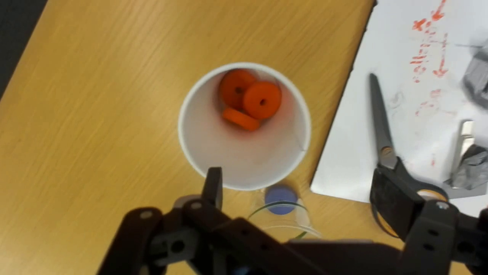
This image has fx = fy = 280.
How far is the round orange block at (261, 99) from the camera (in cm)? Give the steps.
Physical span ≈ 3.6 cm
Endpoints: (253, 117), (270, 82)
Span in the image = √((270 - 253)² + (117 - 82)²) = 39 px
Depth = focal length · physical span / span in the image = 280 · 3.6 / 39 = 25.8 cm
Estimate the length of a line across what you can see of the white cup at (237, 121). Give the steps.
Physical span ≈ 8.6 cm
Endpoints: (186, 96), (304, 155)
Span in the image = √((304 - 186)² + (155 - 96)²) = 132 px
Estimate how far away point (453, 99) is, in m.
0.268
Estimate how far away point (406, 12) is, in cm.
24.1
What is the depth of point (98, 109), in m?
0.297
